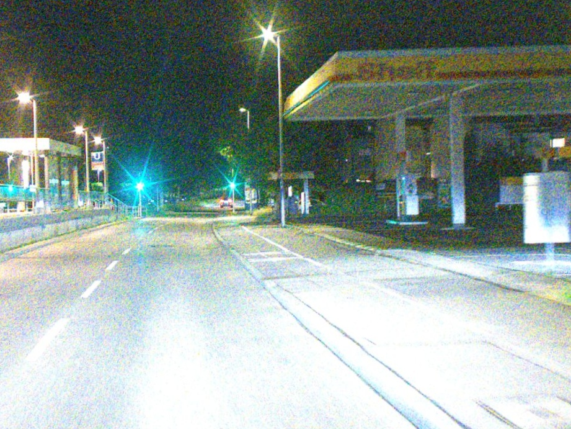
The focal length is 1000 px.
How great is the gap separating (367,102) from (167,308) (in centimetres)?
2708

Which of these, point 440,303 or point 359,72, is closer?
point 440,303

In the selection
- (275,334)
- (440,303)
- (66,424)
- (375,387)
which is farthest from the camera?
(440,303)

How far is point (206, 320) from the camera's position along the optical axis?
41.3 ft

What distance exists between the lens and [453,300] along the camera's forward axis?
507 inches

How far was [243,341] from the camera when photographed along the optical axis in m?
10.7

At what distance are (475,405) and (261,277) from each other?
38.7ft

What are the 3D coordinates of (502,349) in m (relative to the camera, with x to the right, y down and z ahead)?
(1.88, 1.11, 8.99)

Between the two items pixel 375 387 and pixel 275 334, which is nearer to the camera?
pixel 375 387

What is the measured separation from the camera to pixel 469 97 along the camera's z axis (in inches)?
1493

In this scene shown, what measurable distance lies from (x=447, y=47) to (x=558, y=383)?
26.2m

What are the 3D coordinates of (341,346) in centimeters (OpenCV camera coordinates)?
(53, 121, 979)

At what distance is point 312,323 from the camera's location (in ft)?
38.2

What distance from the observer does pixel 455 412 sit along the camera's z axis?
6612 millimetres

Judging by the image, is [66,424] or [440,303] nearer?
[66,424]

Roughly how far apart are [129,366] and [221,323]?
3.31 meters

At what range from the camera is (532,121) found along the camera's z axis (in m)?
61.2

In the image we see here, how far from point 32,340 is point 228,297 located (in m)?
5.10

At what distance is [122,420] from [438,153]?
6388 centimetres

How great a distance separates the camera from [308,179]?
6376cm

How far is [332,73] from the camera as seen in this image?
109ft

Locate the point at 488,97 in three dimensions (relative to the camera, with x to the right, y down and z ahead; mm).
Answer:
(7737, -4297, 39277)

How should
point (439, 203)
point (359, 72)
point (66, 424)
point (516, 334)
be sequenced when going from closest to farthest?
point (66, 424) → point (516, 334) → point (359, 72) → point (439, 203)
